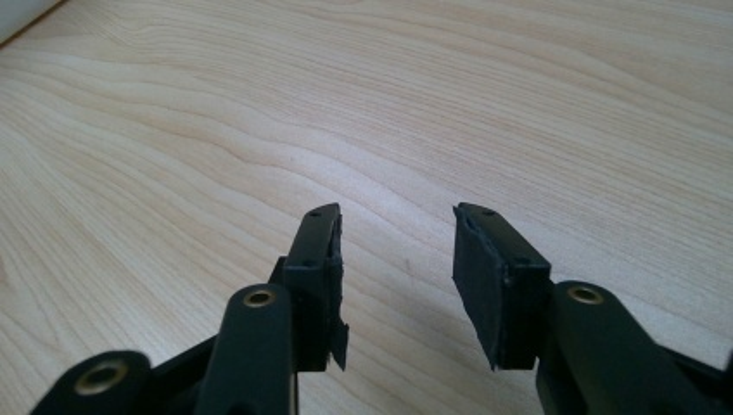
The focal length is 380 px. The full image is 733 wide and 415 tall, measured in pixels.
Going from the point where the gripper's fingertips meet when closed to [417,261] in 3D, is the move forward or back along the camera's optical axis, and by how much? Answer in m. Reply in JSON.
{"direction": "forward", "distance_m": 0.031}

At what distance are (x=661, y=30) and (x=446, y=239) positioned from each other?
151 mm

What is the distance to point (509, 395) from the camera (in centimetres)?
11.7

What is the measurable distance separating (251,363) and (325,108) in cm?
15.7

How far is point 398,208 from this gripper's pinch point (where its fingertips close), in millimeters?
44

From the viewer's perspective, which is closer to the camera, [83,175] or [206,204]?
[206,204]

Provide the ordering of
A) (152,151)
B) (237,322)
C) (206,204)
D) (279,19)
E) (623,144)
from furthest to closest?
(279,19), (152,151), (206,204), (623,144), (237,322)

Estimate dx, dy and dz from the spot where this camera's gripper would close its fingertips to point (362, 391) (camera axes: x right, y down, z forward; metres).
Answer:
(-0.010, 0.055, 0.012)

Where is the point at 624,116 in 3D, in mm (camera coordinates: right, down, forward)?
(111, -39, 159)

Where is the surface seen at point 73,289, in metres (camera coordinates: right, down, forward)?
(-0.128, 0.036, 0.163)

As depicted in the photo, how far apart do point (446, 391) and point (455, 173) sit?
0.084 meters

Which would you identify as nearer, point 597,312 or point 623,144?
point 597,312

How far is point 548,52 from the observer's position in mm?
185

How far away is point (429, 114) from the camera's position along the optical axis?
17.8 centimetres

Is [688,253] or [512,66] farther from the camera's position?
[512,66]

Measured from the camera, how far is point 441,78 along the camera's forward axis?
0.616ft

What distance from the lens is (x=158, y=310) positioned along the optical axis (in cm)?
15.1

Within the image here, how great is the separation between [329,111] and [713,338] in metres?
0.171

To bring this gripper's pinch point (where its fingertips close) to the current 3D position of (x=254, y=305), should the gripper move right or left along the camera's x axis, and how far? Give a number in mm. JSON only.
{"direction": "left", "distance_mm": 28}

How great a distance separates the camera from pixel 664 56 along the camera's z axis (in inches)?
6.74

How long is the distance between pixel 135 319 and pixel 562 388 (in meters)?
0.155

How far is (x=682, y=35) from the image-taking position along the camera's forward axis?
17.5 cm

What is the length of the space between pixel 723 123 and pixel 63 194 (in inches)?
12.01

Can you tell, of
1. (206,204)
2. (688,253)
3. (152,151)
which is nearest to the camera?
(688,253)

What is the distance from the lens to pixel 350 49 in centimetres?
21.1

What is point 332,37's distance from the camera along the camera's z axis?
0.219 meters

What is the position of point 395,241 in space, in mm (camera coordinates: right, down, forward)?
(12, 13, 149)
